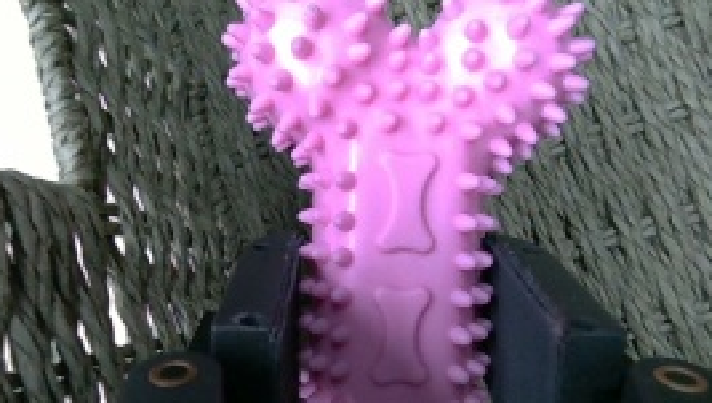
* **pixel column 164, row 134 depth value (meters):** 0.145
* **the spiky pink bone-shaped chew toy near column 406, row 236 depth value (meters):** 0.079
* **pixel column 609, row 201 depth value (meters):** 0.155
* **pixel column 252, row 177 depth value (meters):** 0.171
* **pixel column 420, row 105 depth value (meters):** 0.081
